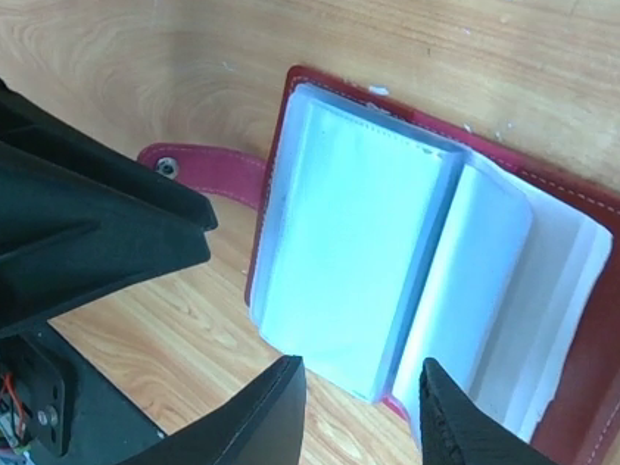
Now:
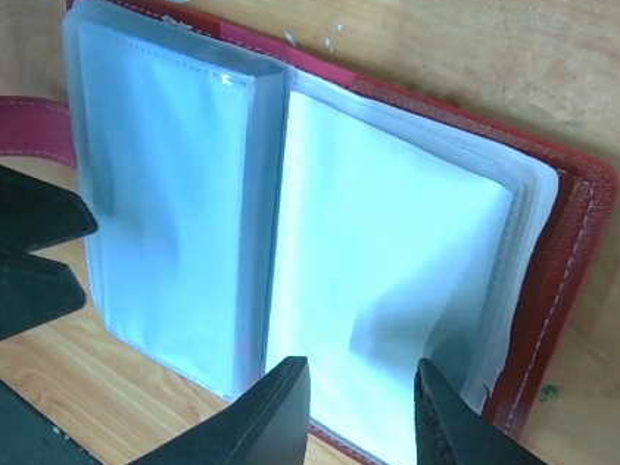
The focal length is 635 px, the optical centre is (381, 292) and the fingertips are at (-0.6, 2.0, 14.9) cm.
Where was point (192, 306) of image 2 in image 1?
[346, 322]
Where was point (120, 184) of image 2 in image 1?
[304, 224]
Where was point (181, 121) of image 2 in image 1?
[377, 178]
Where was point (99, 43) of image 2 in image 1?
[324, 116]
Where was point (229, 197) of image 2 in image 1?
[402, 237]
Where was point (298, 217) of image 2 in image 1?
[450, 258]
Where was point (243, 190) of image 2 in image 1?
[417, 235]
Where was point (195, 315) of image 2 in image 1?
[347, 329]
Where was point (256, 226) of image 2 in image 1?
[419, 263]
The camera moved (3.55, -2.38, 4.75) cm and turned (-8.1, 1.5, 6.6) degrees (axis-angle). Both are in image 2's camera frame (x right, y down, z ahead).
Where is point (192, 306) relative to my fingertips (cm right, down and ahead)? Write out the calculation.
In image 1: (346, 322)
Lens distortion: small
With the camera's turn undone = (346, 322) rotated by (8.1, -1.5, -6.6) degrees = (328, 237)
Disparity in x = 328 − 192 = 136 px
Pixels from centre = 328 − 381 = -53 px
Depth = (focal length × move right − pixels from centre × move ahead) ÷ disparity = (635 × 3.55 − (-53) × 4.75) ÷ 136 = (2254.25 − (-251.75)) ÷ 136 = 2506 ÷ 136 = 18.4 cm
Right of the camera = (x − centre x) × depth ÷ focal length = (192 − 381) × 18.4 ÷ 635 = -5.5 cm
Down from the camera = (y − centre y) × depth ÷ focal length = (306 − 292) × 18.4 ÷ 635 = 0.4 cm
From the fingertips = (right, down, depth) − fingertips = (-5.5, 0.4, 18.4) − (-0.6, 2.0, 14.9) = (-4.9, -1.6, 3.5) cm
Between the fingers? no
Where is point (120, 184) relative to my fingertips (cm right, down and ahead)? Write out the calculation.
In image 1: (304, 224)
Lens distortion: small
With the camera's turn undone = (304, 224) rotated by (8.1, -1.5, -6.6) degrees = (272, 142)
Disparity in x = 272 − 120 = 152 px
Pixels from centre = 272 − 381 = -109 px
Depth = (focal length × move right − pixels from centre × move ahead) ÷ disparity = (635 × 3.55 − (-109) × 4.75) ÷ 152 = (2254.25 − (-517.75)) ÷ 152 = 2772 ÷ 152 = 18.2 cm
Right of the camera = (x − centre x) × depth ÷ focal length = (120 − 381) × 18.2 ÷ 635 = -7.5 cm
Down from the camera = (y − centre y) × depth ÷ focal length = (184 − 292) × 18.2 ÷ 635 = -3.1 cm
From the fingertips = (right, down, depth) − fingertips = (-7.5, -3.1, 18.2) − (-0.6, 2.0, 14.9) = (-6.9, -5.1, 3.3) cm
Between the fingers? no
